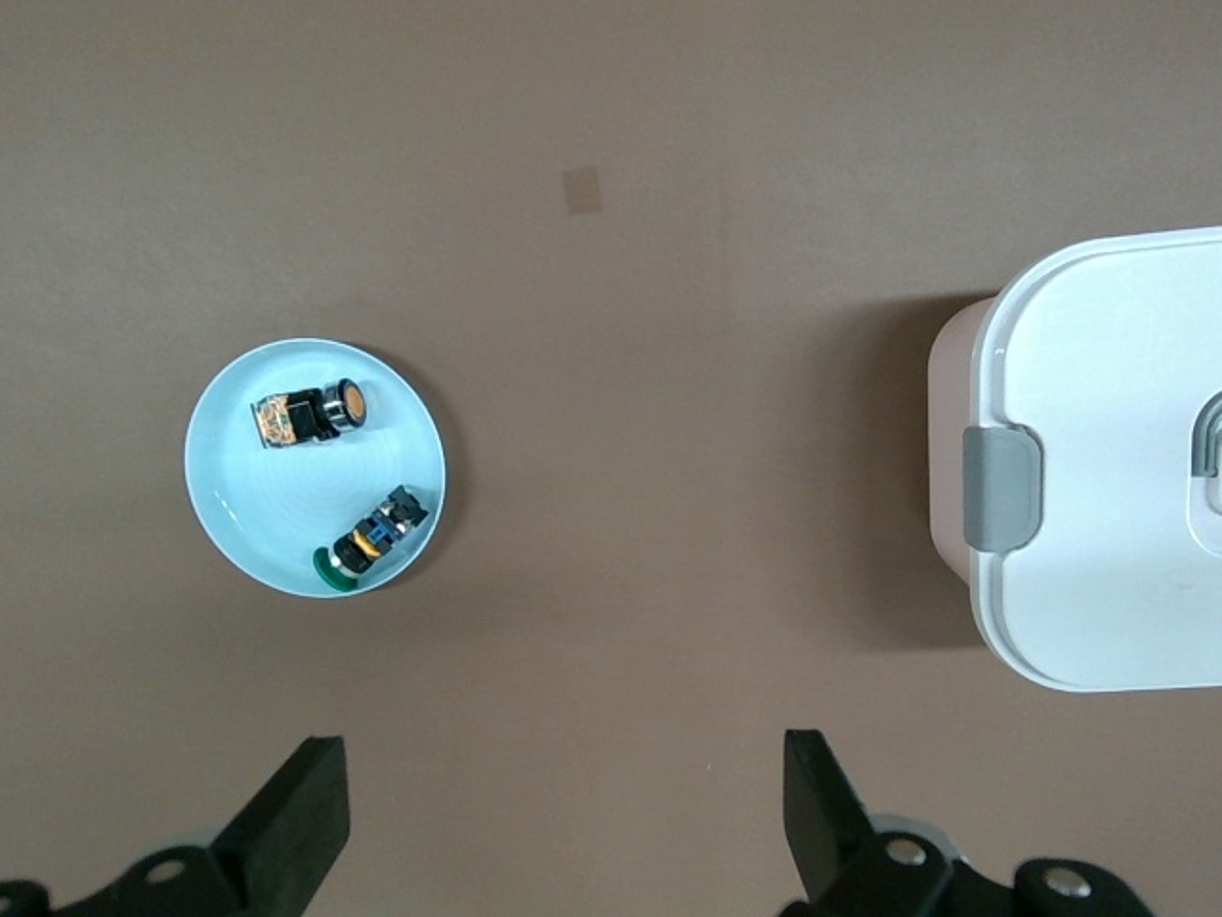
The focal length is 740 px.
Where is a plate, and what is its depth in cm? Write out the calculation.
Pixel: (239, 488)
Edge pixels: (184, 468), (445, 468)
Size in pixels = 445 − 184 = 261 px
True size ≈ 18.8 cm
Distance = focal length × true size ÷ size in pixels = 740 × 18.8 ÷ 261 = 53.3 cm
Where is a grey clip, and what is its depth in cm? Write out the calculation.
Pixel: (1007, 488)
Edge pixels: (1003, 425), (1003, 554)
Size in pixels = 554 − 425 = 129 px
True size ≈ 6.7 cm
Distance = focal length × true size ÷ size in pixels = 740 × 6.7 ÷ 129 = 38.4 cm
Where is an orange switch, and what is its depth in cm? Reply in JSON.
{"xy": [310, 413], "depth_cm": 49.8}
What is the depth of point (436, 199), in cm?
50.5
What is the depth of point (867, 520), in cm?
53.4
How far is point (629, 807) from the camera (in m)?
0.578
